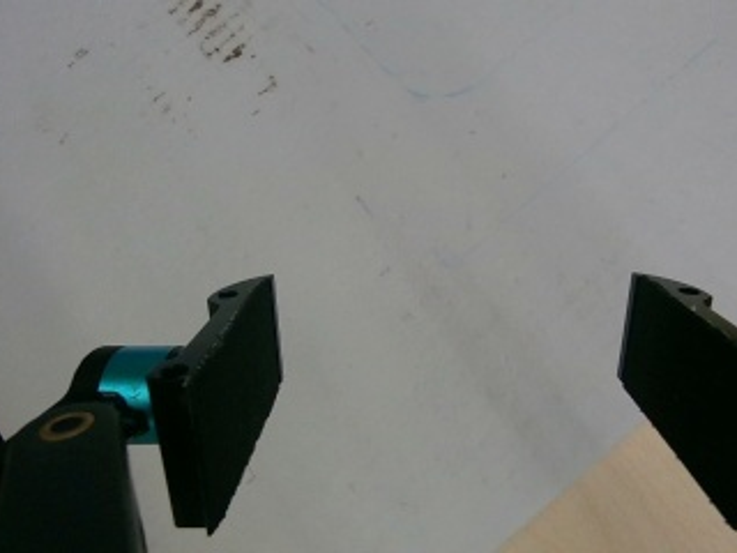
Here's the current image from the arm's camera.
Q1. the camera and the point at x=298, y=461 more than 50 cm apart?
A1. no

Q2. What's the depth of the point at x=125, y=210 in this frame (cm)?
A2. The point at x=125, y=210 lies at roughly 31 cm from the camera.

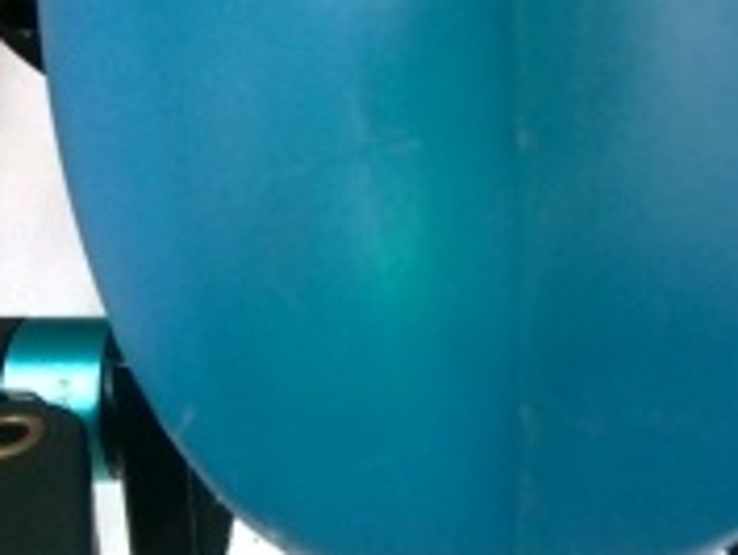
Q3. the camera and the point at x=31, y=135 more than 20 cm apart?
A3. yes

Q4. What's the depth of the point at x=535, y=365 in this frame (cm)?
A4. The point at x=535, y=365 lies at roughly 5 cm from the camera.

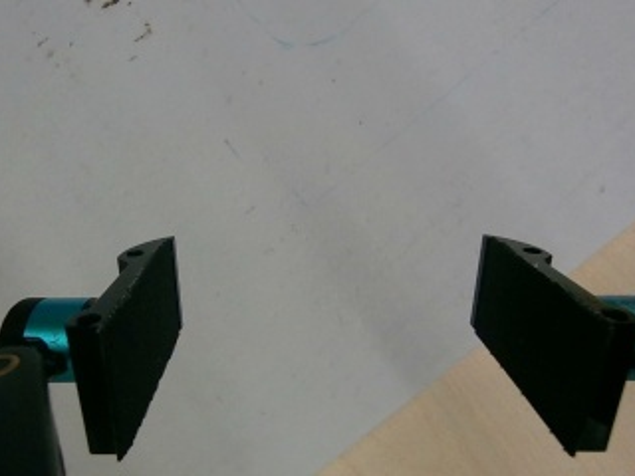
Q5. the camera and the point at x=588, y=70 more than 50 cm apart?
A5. no

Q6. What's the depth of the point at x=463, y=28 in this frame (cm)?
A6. The point at x=463, y=28 lies at roughly 27 cm from the camera.

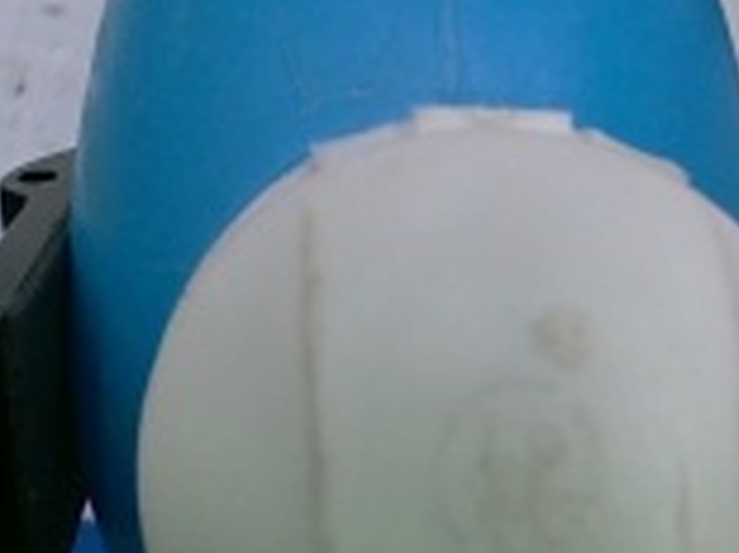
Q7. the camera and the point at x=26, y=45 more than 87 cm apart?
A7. no

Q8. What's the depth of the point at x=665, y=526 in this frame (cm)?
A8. The point at x=665, y=526 lies at roughly 5 cm from the camera.

